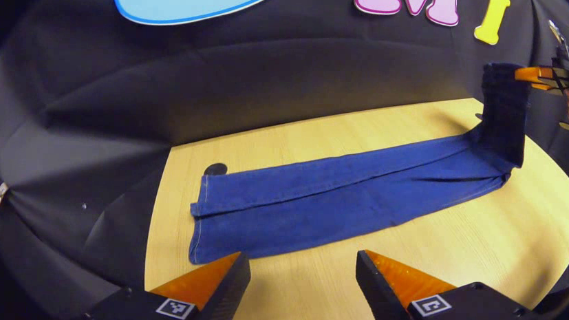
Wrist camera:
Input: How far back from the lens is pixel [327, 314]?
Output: Somewhere near 21.1 centimeters.
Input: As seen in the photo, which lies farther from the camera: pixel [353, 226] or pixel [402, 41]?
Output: Pixel [402, 41].
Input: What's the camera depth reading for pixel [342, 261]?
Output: It's 26.9 centimeters away.
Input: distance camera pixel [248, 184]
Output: I'd estimate 39.7 centimeters.
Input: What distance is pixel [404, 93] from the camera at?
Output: About 51.5 centimeters.
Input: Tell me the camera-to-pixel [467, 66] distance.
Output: Approximately 45.1 centimeters.
